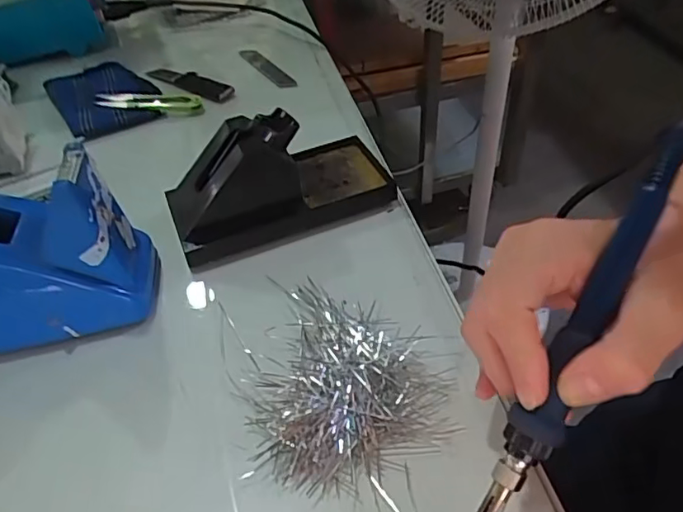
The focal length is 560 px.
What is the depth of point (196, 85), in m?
0.571
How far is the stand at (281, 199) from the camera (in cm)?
40.8
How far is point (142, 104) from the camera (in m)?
0.534
